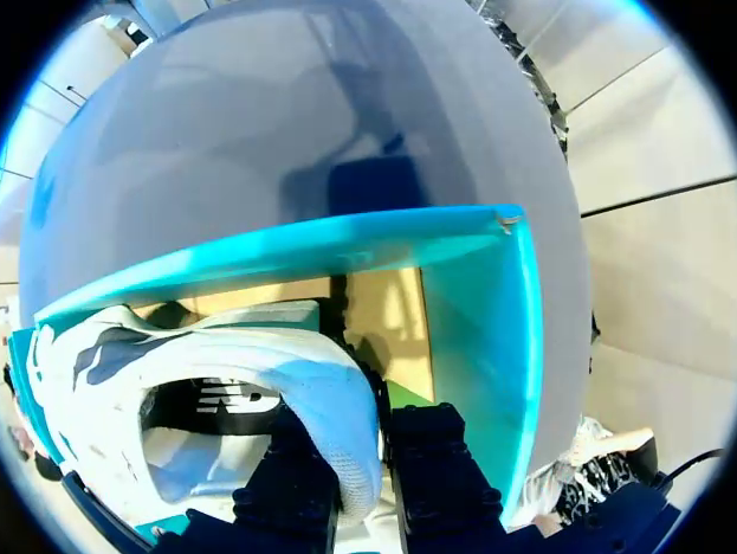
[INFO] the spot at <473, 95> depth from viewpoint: 0.224m
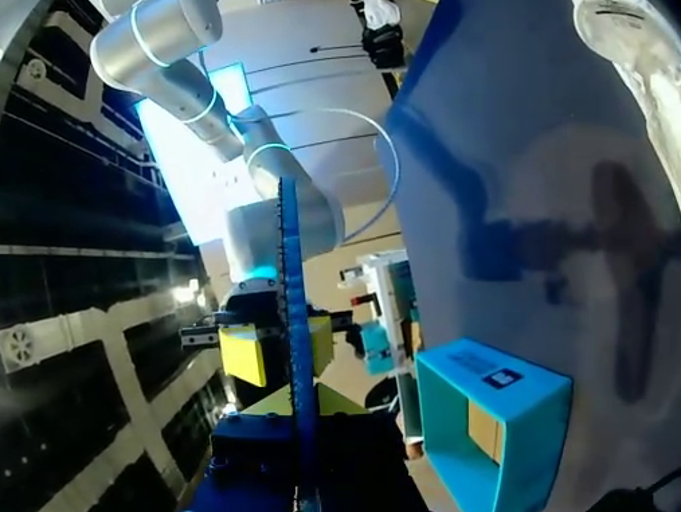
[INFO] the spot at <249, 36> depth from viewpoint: 1.840m
